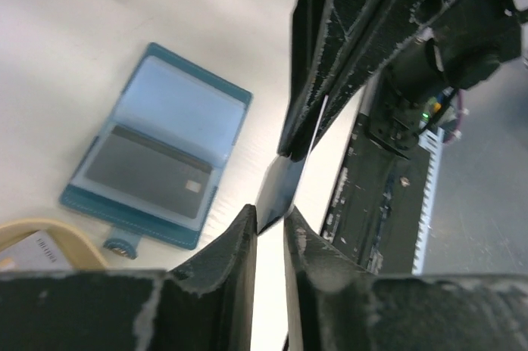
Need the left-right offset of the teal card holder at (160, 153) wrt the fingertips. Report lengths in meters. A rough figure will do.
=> Left by 0.09 meters
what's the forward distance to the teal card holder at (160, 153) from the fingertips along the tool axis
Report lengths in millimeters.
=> 98 millimeters
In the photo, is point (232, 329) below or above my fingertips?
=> Below
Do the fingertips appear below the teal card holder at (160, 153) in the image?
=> Yes
